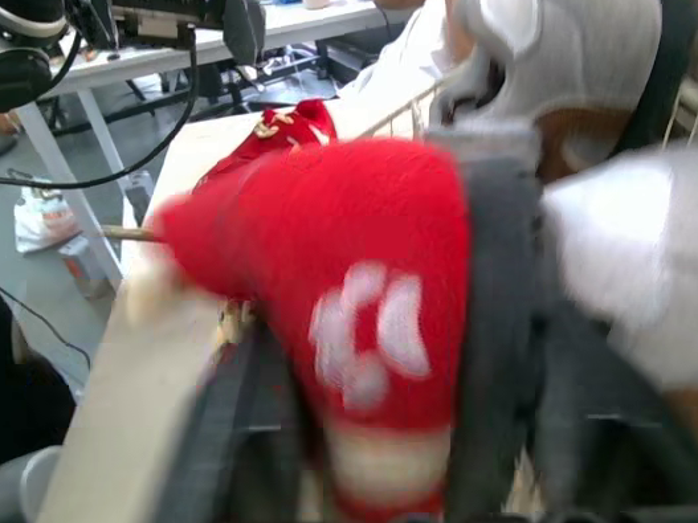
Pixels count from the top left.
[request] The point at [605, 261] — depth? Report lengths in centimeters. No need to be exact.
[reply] Around 9 cm.
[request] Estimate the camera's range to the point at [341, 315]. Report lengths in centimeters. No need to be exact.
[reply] Around 7 cm.
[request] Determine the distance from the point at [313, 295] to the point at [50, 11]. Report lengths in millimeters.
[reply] Just about 400 mm.
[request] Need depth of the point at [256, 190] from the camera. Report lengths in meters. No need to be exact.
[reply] It's about 0.08 m away.
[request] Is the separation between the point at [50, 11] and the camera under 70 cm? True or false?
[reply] true
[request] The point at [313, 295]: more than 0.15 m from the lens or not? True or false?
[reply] false
